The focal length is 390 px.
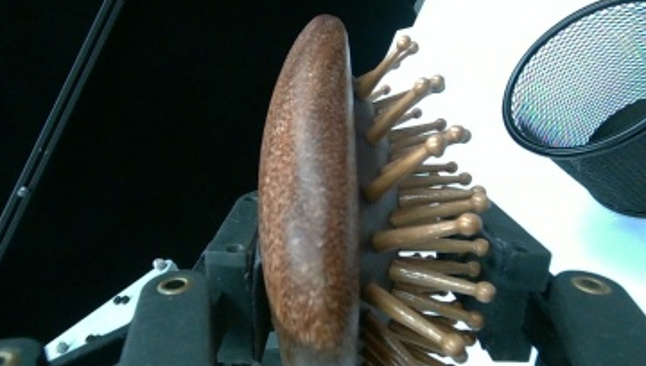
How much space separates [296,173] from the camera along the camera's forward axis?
65 mm

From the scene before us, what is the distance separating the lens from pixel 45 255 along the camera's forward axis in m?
1.02

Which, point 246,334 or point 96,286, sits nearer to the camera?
point 246,334

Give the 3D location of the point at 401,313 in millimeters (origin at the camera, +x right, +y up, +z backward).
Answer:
(15, -25, -73)

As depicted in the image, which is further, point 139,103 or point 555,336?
point 139,103

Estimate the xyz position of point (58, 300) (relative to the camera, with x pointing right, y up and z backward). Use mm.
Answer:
(-727, -323, -1065)

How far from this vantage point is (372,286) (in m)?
0.08

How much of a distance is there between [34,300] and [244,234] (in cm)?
124.6

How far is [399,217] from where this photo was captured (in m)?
0.09

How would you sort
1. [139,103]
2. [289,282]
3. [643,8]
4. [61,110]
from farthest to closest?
1. [139,103]
2. [61,110]
3. [643,8]
4. [289,282]

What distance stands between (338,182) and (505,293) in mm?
41

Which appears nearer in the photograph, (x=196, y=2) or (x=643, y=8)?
(x=643, y=8)

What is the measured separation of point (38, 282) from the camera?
1028 millimetres

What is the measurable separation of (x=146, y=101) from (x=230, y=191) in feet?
1.19

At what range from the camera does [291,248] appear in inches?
2.44

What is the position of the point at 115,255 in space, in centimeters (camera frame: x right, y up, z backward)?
(-59.7, -21.0, -112.3)

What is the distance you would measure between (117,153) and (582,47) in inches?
43.51

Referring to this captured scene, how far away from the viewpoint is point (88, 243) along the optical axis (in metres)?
1.08

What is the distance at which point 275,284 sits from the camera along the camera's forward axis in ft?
0.21

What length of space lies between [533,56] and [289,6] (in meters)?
1.17

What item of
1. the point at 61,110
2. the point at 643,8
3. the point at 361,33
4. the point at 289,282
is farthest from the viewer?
the point at 361,33

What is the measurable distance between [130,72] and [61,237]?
1.559 ft

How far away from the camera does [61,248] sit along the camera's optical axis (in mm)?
1040
